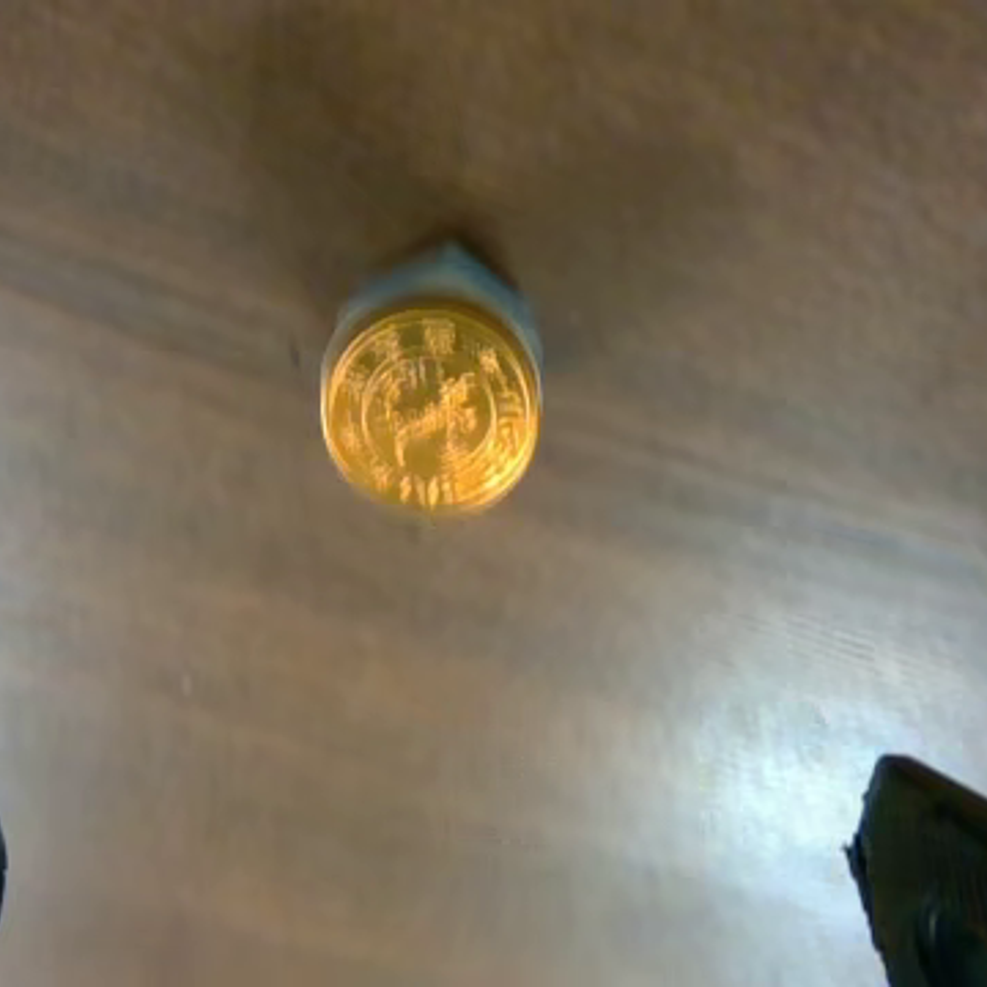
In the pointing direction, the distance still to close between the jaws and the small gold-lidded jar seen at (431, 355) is 8.0 cm.
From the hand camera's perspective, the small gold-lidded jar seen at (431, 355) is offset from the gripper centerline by 2.6 cm up.
